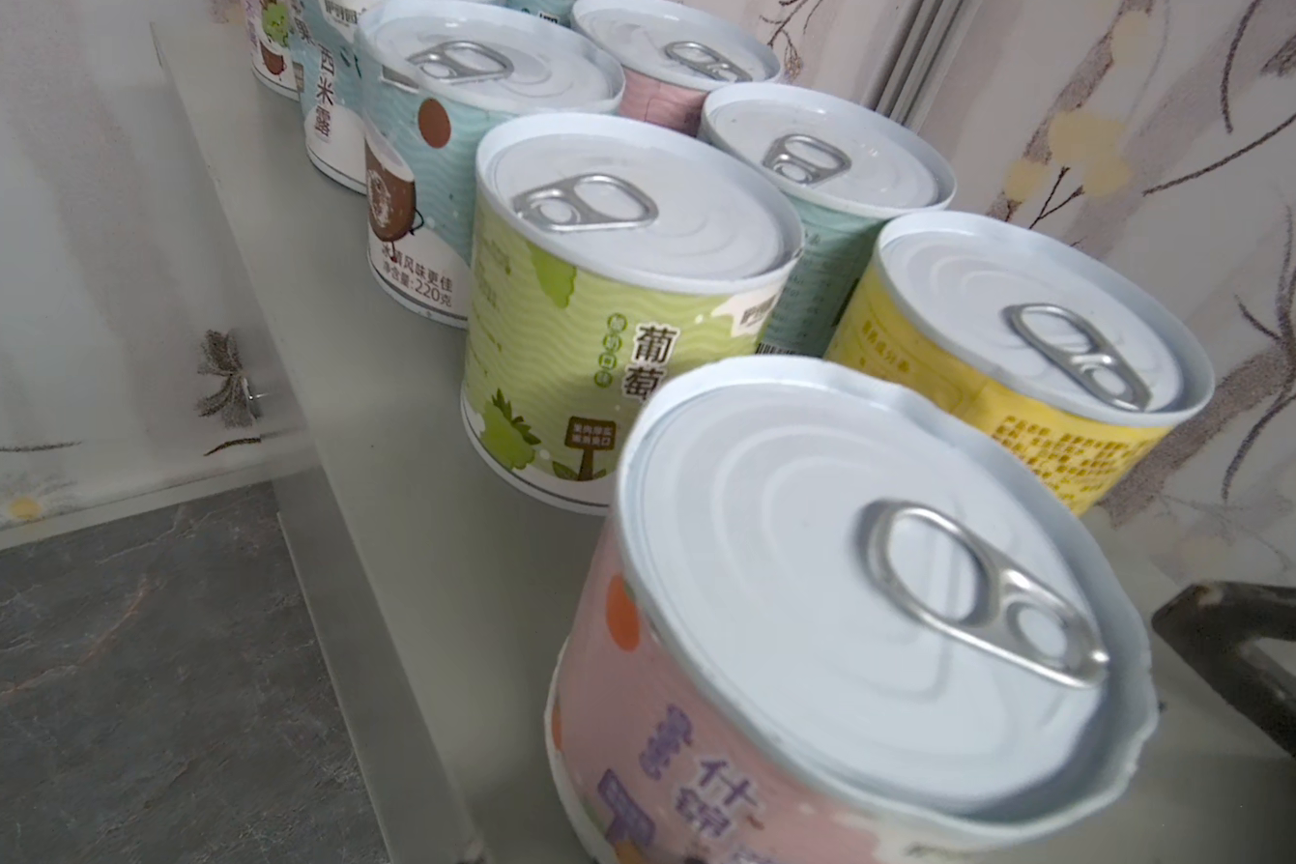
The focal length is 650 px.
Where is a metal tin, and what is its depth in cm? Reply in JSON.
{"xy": [460, 66], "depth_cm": 17.1}
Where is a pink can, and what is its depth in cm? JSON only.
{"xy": [686, 53], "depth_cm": 21.9}
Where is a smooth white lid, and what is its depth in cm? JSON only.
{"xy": [757, 464], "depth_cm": 9.4}
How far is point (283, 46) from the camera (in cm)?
26.1
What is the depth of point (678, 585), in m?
0.080
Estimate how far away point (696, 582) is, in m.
0.080
